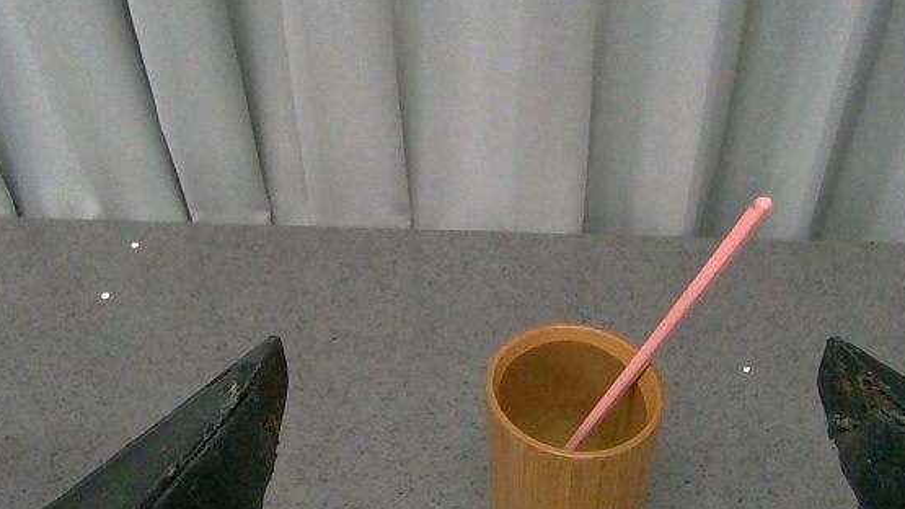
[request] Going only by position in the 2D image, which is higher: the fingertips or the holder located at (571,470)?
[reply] In the 2D image, the fingertips appear higher than the holder located at (571,470).
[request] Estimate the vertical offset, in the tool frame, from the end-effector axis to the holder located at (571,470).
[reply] For the arm to point straight at the holder located at (571,470), its up/down shift in the gripper's frame is 16.3 cm down.
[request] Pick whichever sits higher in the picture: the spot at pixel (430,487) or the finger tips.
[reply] The finger tips are higher in the picture.
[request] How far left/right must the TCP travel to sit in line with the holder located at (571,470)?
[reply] 2.8 cm to the right to line up with the holder located at (571,470).
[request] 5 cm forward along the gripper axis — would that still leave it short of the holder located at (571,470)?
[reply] yes
